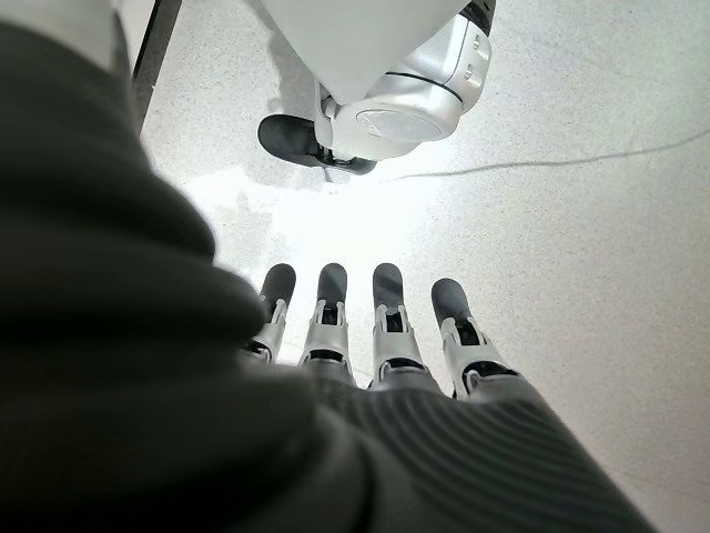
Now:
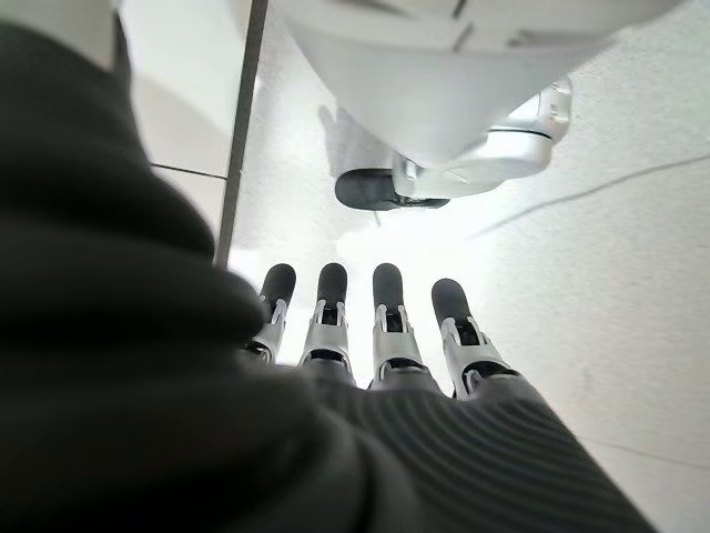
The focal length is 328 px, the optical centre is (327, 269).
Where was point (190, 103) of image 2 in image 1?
out of view
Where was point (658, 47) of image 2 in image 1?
[575, 63]
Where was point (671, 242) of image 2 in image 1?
[545, 242]
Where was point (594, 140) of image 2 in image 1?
[503, 138]
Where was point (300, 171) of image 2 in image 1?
[222, 102]
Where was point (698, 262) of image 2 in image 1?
[562, 263]
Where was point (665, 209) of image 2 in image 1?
[545, 212]
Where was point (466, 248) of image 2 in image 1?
[377, 218]
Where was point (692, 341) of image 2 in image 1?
[545, 329]
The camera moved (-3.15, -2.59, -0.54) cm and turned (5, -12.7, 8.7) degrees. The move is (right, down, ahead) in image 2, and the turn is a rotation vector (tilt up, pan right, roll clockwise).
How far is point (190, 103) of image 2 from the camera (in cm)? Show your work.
In image 1: out of view, so can't triangulate
Depth ≈ 39.5 cm
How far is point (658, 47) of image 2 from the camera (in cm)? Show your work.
In image 1: (575, 63)
Lens distortion: too large to triangulate
Depth ≈ 46.0 cm
